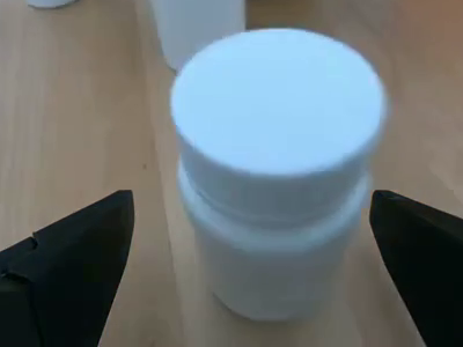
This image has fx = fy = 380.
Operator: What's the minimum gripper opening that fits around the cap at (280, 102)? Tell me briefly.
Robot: About 3.2 centimetres across.
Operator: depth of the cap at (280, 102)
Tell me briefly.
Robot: 6.1 centimetres from the camera.
